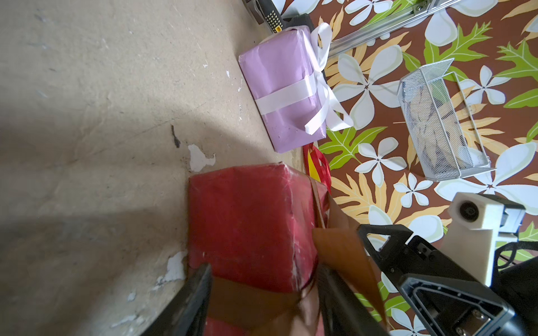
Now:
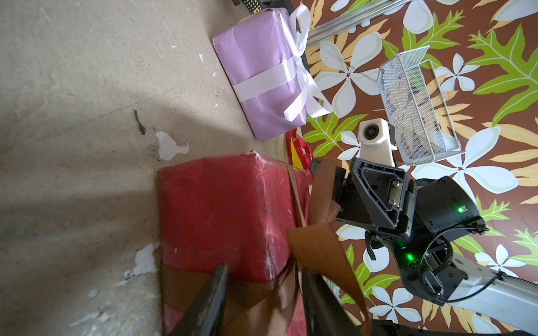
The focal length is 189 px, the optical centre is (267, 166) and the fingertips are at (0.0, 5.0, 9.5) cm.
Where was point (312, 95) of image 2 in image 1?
[333, 109]
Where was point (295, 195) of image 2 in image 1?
[317, 207]
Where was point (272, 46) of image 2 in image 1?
[295, 63]
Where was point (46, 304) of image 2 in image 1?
[94, 304]
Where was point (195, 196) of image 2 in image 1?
[224, 203]
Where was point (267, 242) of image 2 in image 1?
[294, 252]
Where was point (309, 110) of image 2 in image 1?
[329, 123]
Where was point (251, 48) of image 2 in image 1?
[275, 65]
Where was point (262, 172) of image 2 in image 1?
[290, 183]
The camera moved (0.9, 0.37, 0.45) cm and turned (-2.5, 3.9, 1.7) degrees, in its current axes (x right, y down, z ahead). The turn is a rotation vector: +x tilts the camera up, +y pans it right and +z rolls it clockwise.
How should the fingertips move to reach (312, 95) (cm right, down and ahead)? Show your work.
Match in image 1: (333, 109)
Lens distortion: small
With the camera's turn undone = (333, 109) rotated by (2.5, -3.9, -1.7) degrees = (318, 99)
Disparity in x = 318 - 312 = 6 px, too small to triangulate
Estimated depth ≈ 27.6 cm
Right of the camera ≈ 6.6 cm
Down from the camera ≈ -9.7 cm
From the fingertips = (right, down, depth) - fingertips = (6.6, -9.7, 27.6) - (0.0, 5.0, 9.5) = (6.6, -14.7, 18.1) cm
If I closed now, would that point be between the fingertips? no
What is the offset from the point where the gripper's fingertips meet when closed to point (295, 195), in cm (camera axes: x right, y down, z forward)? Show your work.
Match in image 1: (317, 207)
Lens distortion: small
With the camera's turn undone = (317, 207) rotated by (2.5, -3.9, -1.7) degrees = (304, 197)
Disparity in x = 304 - 295 = 9 px, too small to triangulate
Estimated depth ≈ 14.6 cm
Right of the camera = (x - centre x) * depth / focal length = (295 - 267) * 14.6 / 189 = 2.2 cm
Down from the camera = (y - centre y) * depth / focal length = (195 - 166) * 14.6 / 189 = 2.2 cm
From the fingertips = (right, down, depth) - fingertips = (2.2, 2.2, 14.6) - (0.0, 5.0, 9.5) = (2.2, -2.8, 5.1) cm
If I closed now, would that point be between the fingertips? no
